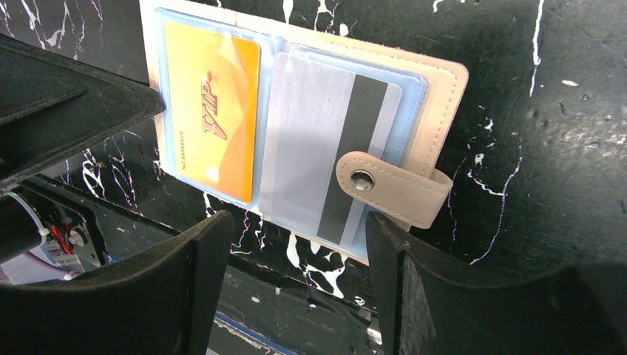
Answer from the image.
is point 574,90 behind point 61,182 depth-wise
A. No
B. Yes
A. No
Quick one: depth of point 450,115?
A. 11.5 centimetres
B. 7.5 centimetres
A. 11.5 centimetres
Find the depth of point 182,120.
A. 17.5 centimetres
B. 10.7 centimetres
A. 17.5 centimetres
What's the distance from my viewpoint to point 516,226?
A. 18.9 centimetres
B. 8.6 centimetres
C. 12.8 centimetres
C. 12.8 centimetres
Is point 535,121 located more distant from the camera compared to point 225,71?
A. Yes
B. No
B. No
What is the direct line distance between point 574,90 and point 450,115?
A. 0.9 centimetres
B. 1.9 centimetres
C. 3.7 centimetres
C. 3.7 centimetres
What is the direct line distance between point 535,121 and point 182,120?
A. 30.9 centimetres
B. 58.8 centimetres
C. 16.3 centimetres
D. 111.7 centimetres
C. 16.3 centimetres
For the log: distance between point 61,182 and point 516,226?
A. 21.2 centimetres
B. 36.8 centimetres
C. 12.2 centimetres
B. 36.8 centimetres
